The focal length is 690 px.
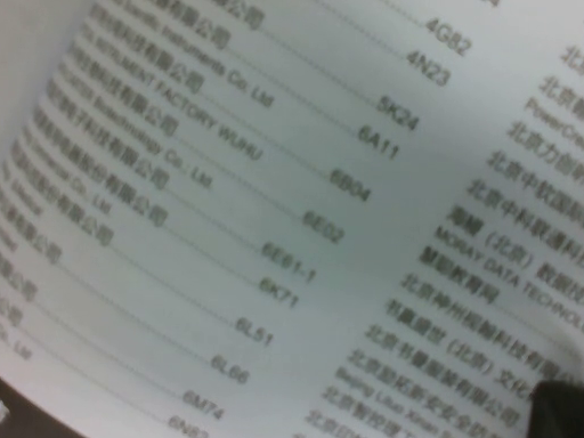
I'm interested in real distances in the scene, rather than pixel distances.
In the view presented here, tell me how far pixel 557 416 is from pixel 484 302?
25mm

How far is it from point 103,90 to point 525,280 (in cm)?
8.3

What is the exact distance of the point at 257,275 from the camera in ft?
0.40

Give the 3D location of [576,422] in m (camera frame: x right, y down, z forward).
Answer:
(0.040, 0.029, 0.097)

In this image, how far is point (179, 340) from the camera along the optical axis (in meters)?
0.12

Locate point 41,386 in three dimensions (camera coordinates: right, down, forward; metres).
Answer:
(-0.048, 0.032, 0.132)

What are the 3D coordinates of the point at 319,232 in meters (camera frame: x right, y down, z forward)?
(0.005, 0.002, 0.120)

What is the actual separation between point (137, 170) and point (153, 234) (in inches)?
0.47

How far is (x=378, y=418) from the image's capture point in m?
0.12

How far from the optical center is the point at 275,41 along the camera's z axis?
11.9cm

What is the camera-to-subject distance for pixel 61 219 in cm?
13.1

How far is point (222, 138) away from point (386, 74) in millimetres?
30

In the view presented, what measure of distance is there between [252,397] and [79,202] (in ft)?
0.16

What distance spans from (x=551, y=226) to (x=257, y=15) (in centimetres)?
6.1

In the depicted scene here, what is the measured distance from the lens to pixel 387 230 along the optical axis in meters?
0.12

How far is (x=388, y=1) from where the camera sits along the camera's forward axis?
4.56 inches

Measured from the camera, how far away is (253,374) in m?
0.12

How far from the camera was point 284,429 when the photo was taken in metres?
0.12
